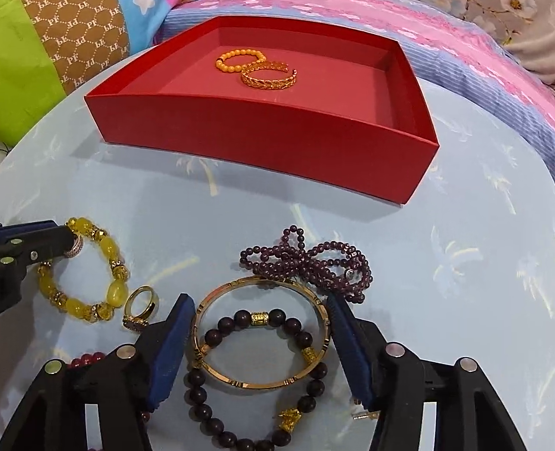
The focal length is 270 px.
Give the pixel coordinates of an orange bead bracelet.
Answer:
(240, 60)

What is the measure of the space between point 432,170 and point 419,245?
74 mm

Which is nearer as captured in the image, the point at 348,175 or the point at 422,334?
the point at 422,334

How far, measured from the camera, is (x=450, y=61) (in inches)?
11.19

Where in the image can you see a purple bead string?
(315, 262)

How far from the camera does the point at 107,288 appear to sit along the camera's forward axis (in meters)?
0.12

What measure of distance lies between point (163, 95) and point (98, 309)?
0.12 m

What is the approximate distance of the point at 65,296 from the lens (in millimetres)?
112

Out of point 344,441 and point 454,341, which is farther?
point 454,341

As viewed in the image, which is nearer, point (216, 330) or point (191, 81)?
point (216, 330)

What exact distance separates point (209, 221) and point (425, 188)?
0.15 m

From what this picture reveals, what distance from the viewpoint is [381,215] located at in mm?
153

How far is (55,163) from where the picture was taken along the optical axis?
0.17m

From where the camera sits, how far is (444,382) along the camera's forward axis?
0.206 feet

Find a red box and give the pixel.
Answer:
[259,132]

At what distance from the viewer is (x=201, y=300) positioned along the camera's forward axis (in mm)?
121

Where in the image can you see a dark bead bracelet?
[212,408]

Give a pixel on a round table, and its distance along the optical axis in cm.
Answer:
(302,210), 15.2 cm

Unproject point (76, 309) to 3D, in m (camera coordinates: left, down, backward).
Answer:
(0.107, 0.045, -0.108)

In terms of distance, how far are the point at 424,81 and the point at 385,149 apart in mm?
263

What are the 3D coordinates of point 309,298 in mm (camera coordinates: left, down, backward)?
(-15, 34, -123)

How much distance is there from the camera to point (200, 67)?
262 mm

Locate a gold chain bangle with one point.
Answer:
[268, 75]
